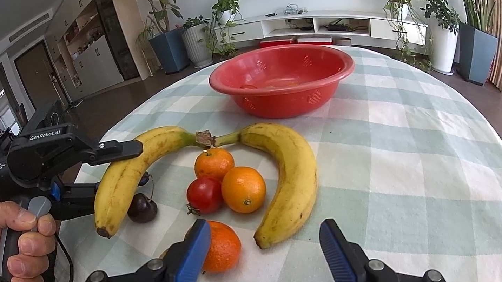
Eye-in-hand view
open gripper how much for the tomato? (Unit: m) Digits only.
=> 0.028
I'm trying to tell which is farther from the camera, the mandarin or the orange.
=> mandarin
